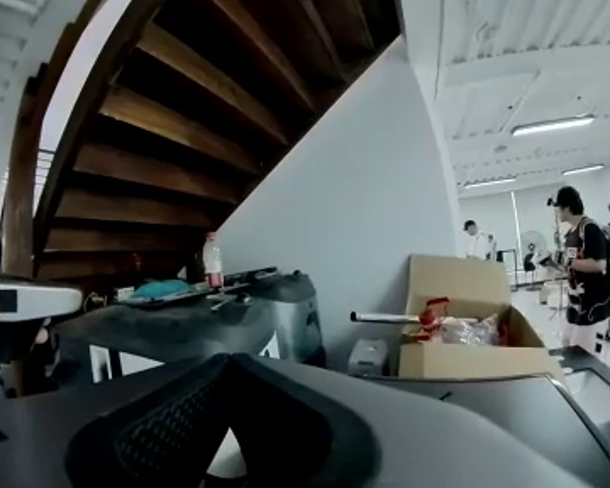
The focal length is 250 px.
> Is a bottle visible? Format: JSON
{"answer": true}
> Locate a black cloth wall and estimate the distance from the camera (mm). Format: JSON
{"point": null, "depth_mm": null}
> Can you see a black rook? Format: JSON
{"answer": false}
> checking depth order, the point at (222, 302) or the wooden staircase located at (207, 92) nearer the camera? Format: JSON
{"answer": "point at (222, 302)"}
